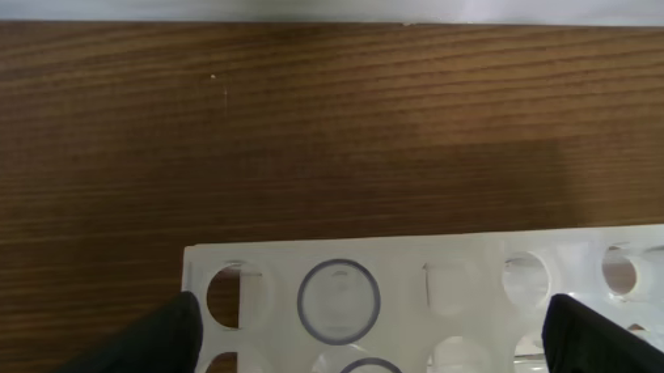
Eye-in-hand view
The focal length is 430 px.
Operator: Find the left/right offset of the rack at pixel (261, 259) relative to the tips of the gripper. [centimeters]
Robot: 3.4 cm to the left, roughly.
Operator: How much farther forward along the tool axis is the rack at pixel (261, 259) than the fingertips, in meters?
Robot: The rack at pixel (261, 259): 0.027 m.
